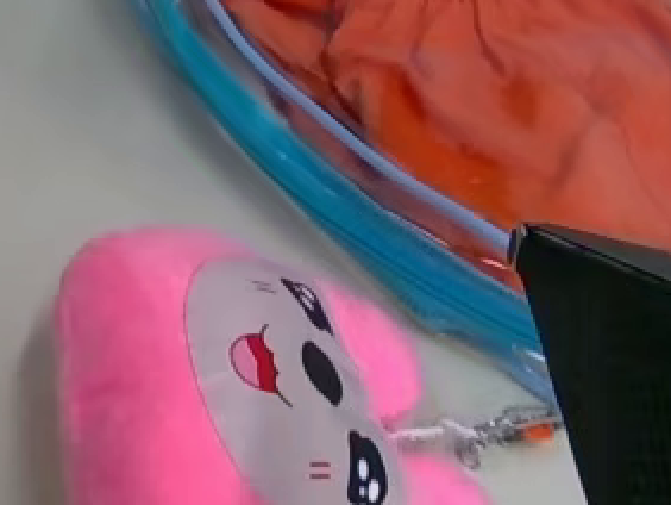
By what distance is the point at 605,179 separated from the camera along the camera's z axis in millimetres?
290

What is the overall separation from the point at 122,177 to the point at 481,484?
0.128m

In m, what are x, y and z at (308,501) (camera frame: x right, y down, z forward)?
(-0.005, 0.043, 0.169)

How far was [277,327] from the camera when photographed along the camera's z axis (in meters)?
0.187

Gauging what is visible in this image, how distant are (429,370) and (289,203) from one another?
6.5cm

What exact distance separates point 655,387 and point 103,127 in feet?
0.753

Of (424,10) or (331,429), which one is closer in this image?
(331,429)

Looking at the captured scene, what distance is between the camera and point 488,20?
32.3cm

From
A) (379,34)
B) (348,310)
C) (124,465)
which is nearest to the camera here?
(124,465)

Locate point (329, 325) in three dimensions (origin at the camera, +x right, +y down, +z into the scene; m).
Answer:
(-0.002, 0.015, 0.206)

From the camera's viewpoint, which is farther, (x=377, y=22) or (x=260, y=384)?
(x=377, y=22)

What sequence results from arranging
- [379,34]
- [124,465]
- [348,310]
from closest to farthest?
[124,465] → [348,310] → [379,34]

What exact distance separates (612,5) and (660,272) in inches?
11.05

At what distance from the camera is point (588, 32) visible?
0.331 metres

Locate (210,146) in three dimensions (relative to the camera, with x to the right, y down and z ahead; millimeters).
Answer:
(-39, -33, 290)

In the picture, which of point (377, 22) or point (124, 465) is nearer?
point (124, 465)

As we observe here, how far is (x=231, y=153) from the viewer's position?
0.290 metres

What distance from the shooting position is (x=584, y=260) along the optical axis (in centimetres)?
9.5

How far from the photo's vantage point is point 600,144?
29.8 cm

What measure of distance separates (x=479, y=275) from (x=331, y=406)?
0.077 meters

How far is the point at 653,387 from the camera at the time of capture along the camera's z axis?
0.273 feet

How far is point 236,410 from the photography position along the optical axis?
6.65 inches

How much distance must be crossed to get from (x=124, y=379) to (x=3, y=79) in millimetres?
158
